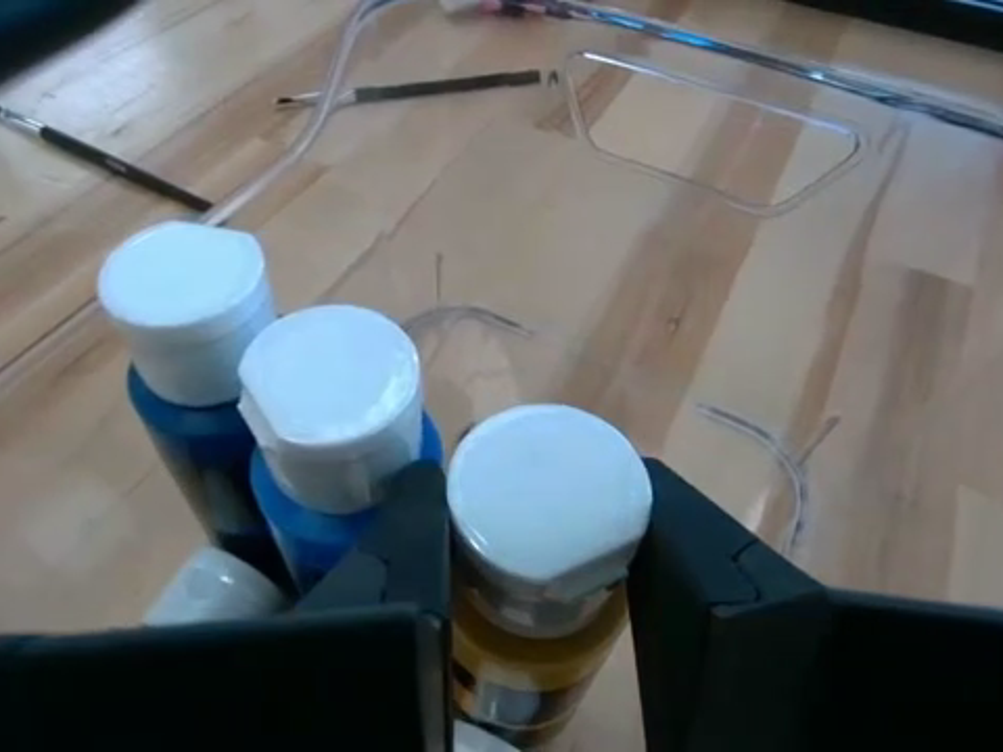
- For my lab report, what is the width of the white cap at 184,289? Answer in a sentence.
- The width across the white cap at 184,289 works out to 2 centimetres.
- Quick one: depth of the white cap at 184,289? Answer in a sentence.
- The z-distance from the camera to the white cap at 184,289 is 11 centimetres.
